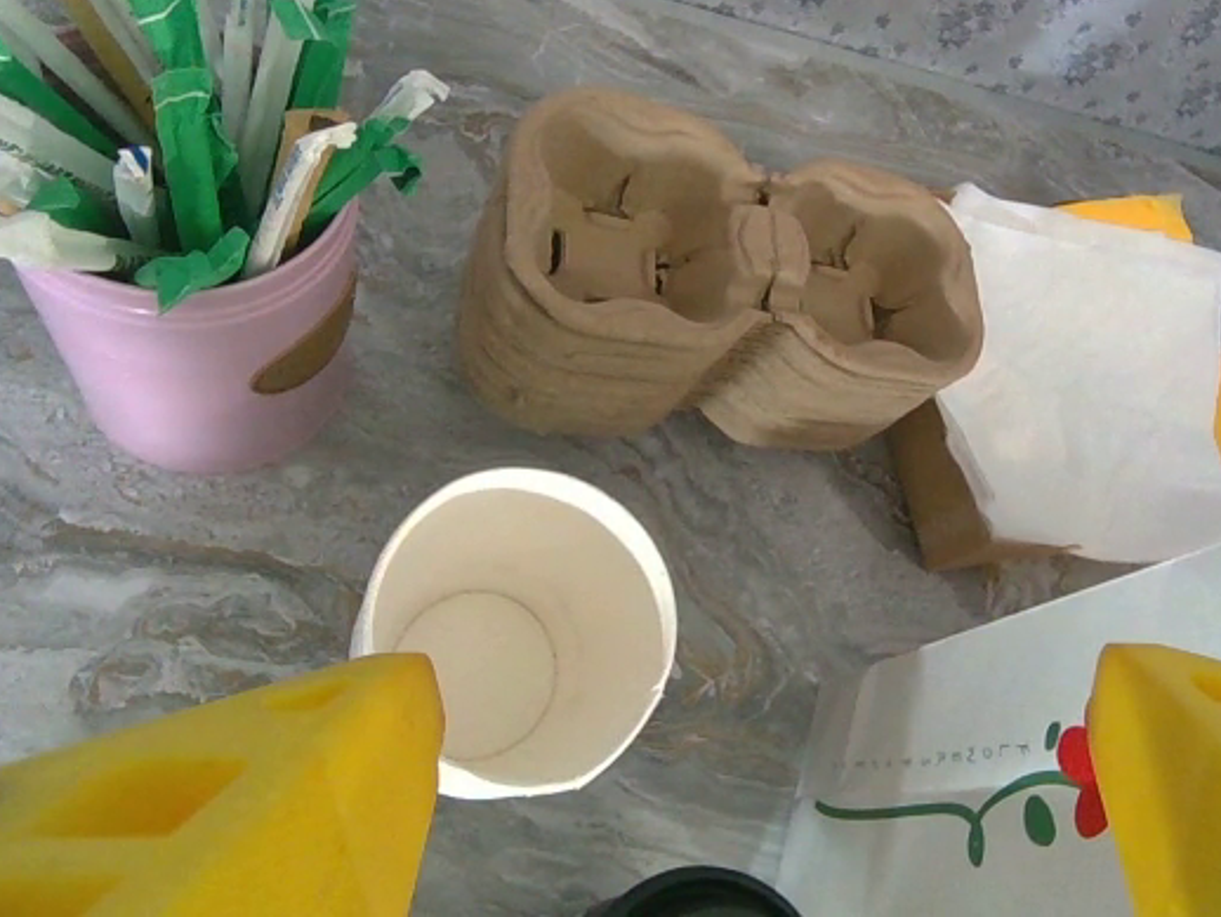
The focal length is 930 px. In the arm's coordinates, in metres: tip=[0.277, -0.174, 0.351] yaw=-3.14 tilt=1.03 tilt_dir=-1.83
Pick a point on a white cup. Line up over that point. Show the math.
White cup: at (519, 576)
Spot straight below the gripper: (422, 835)
Offset right in the image ≈ 0.012 m
Offset up in the image ≈ 0.083 m
Image right, in the arm's axes = (cos(yaw), sin(yaw)) = (cos(-3.14), sin(-3.14)) = (-1.000, -0.002)
Image up, in the arm's axes = (-sin(yaw), cos(yaw)) = (0.002, -1.000)
Move = offset right × image right + offset up × image up = 0.012 × (-1.000, -0.002) + 0.083 × (0.002, -1.000) = (-0.012, -0.083) m
Goal = tip + move = (0.277, -0.174) + (-0.012, -0.083) = (0.265, -0.257) m
Length of the move = √((-0.012)² + (-0.083)²) = 0.084 m
Lined up to begin with (within 0.02 m)? 0.084 ≥ 0.02, so no
